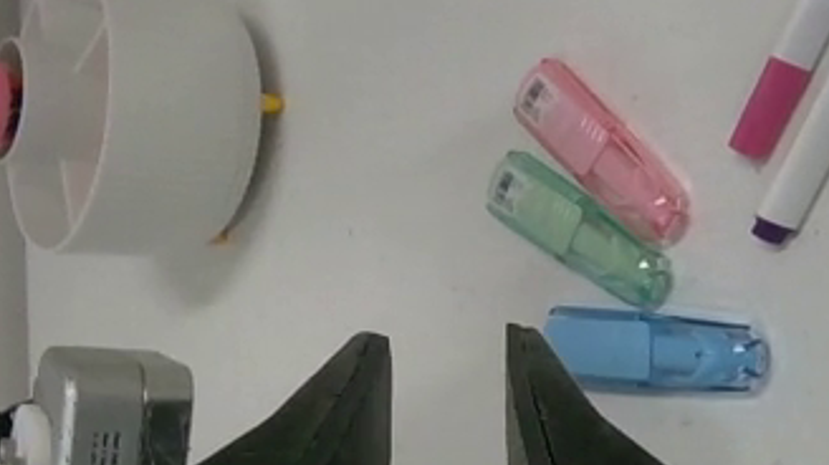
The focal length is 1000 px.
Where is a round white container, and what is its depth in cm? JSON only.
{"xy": [132, 152], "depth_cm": 45.6}
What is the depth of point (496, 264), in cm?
39.1
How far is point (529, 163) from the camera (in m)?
0.369
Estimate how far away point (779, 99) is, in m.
0.295
